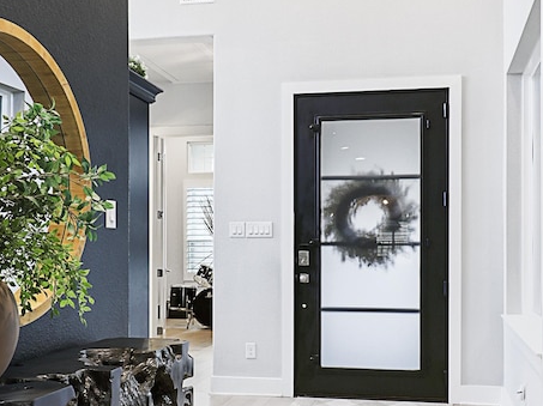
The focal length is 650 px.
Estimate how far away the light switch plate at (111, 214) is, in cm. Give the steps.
Edges: (110, 200), (110, 229)
Physical size ≈ 12.1 cm
Apparent size = 229 − 200 = 29 px
Depth = focal length × physical size ÷ apparent size = 650 × 12.1 ÷ 29 = 271.2 cm
